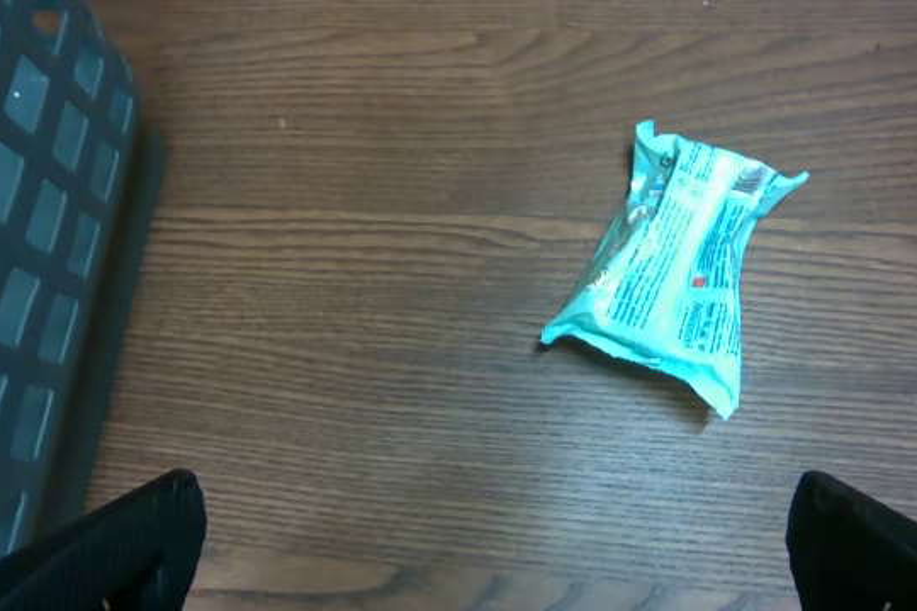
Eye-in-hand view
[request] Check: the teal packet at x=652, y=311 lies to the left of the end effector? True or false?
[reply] False.
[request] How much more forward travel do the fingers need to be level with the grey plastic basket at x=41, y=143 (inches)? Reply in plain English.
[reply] Along the gripper's pointing direction, the grey plastic basket at x=41, y=143 lies ahead of the fingertips by 5.3 in.
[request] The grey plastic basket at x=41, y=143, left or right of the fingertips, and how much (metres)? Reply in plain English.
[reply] Measured sideways from the fingers, the position of the grey plastic basket at x=41, y=143 is 0.162 m left.
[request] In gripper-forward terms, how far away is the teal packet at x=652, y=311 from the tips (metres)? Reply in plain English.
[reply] The teal packet at x=652, y=311 lies ahead of the gripper tips, along the gripper axis, by 0.126 m.
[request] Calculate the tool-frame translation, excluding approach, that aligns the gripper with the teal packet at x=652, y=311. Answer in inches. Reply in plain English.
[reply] The in-plane displacement from the gripper axis to the teal packet at x=652, y=311 amounts to 2.6 in right and 1.0 in down.
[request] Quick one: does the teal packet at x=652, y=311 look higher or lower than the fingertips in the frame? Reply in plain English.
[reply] In the frame, the teal packet at x=652, y=311 appears higher than the fingertips.
